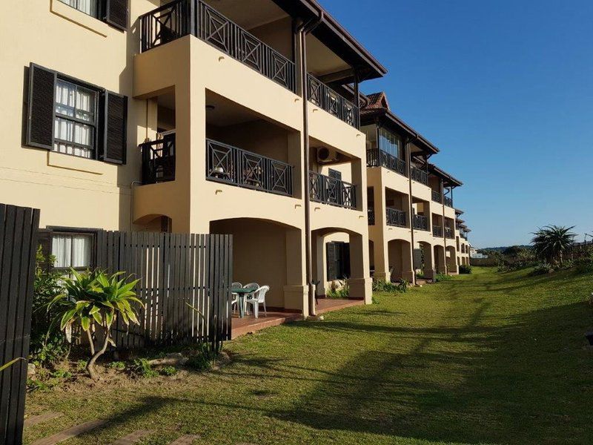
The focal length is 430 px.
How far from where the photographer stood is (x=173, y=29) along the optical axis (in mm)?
10188

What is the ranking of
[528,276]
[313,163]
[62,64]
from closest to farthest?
[62,64] → [313,163] → [528,276]

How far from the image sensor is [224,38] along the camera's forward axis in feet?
33.4

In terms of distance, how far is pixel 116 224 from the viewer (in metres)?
8.72

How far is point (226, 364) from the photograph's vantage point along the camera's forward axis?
7086 mm

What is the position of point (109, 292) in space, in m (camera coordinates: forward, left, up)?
(5.75, 2.50, -0.94)

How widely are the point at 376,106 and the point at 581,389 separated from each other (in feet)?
63.3

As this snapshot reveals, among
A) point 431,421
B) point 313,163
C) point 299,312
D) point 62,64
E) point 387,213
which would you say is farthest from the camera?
point 387,213

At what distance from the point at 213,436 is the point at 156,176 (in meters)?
6.35

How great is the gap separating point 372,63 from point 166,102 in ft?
27.1

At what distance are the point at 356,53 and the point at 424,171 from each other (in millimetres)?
15717

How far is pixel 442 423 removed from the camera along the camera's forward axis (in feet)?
15.4

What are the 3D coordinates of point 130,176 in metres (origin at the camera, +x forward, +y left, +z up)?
(9.09, 3.50, 0.98)

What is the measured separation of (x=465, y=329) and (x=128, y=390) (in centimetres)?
805

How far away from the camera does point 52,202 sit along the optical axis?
766 centimetres

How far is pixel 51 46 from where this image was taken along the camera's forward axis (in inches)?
310

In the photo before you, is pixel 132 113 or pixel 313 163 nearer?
pixel 132 113

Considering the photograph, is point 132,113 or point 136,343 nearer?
point 136,343

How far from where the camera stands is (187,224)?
8.16 meters

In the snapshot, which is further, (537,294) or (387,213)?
(387,213)

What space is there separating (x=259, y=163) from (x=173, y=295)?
4.77 meters

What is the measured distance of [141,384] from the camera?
589 centimetres

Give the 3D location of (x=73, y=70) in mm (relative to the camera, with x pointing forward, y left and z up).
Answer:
(8203, 4250, 2907)
